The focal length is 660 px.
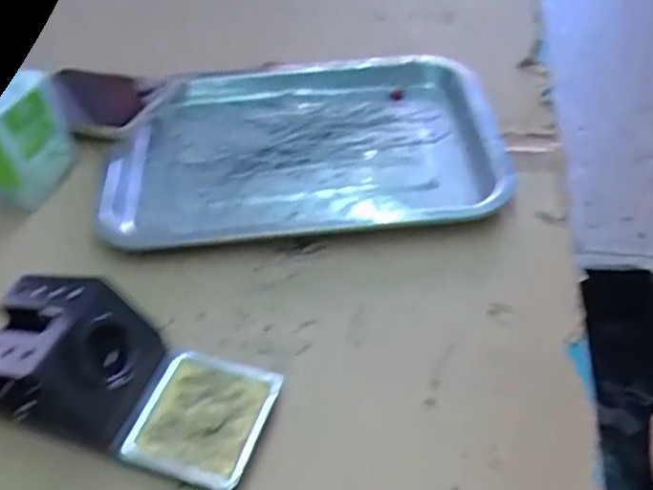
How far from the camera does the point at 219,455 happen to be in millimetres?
350

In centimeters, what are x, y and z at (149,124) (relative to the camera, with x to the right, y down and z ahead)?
(-15.2, -10.3, 56.8)

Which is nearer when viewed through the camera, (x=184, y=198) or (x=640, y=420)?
(x=184, y=198)

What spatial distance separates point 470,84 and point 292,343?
0.278m

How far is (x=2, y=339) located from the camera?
1.164 ft

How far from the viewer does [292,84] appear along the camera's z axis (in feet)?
1.990

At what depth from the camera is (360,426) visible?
0.377m

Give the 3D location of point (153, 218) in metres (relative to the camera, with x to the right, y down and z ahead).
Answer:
(-0.129, -0.020, 0.493)

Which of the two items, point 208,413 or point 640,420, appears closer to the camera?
point 208,413

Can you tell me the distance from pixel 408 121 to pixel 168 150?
0.664 feet

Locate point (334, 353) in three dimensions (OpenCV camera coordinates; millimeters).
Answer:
(5, 68, 413)

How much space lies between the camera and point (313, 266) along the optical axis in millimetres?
455

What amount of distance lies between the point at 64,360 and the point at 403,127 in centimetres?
32.9

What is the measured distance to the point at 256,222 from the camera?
0.482 metres

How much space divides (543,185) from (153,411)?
0.312 m

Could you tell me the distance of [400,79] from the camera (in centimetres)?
58.7

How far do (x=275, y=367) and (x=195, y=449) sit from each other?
0.074 metres

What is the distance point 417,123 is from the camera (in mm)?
552

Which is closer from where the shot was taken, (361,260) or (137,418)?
(137,418)

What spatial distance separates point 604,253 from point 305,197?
105.9 centimetres

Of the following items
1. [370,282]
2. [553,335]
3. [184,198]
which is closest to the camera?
[553,335]

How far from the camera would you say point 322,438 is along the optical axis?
37.6 cm

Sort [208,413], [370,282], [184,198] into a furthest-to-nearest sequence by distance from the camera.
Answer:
[184,198]
[370,282]
[208,413]
